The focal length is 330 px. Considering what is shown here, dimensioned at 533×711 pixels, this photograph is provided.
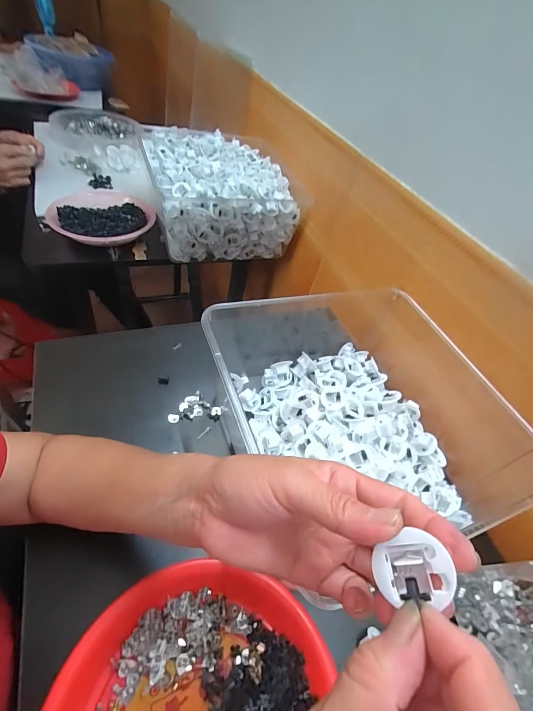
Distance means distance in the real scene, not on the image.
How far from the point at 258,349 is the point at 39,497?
34.0 cm

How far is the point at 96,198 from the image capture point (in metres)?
0.700

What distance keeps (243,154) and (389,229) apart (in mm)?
357

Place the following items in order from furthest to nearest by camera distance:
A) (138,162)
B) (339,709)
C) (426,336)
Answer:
(138,162) → (426,336) → (339,709)

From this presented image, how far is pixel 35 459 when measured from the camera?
0.973 ft

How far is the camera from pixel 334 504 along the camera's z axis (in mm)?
161

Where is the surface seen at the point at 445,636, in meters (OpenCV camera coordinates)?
(0.061, 0.096, 0.114)

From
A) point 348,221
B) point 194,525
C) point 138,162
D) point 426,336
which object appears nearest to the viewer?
point 194,525

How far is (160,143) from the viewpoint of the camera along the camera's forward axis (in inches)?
25.41

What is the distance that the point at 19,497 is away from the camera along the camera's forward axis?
288 millimetres

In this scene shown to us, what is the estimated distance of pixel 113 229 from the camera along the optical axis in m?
0.651

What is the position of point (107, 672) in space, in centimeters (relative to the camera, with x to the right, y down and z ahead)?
(-13.1, 26.1, 27.5)

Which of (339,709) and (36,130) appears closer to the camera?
(339,709)

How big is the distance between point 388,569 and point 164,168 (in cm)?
66.8

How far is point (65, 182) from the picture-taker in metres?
0.766

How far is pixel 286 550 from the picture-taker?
197 mm

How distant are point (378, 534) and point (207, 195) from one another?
581 mm

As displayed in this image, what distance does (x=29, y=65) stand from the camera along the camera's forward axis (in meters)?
0.968

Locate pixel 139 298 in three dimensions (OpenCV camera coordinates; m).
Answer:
(-0.325, -0.146, 0.858)

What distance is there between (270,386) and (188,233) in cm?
33.7

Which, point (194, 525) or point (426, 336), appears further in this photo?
point (426, 336)

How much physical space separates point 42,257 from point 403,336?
632mm

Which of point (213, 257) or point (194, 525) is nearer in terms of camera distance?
point (194, 525)
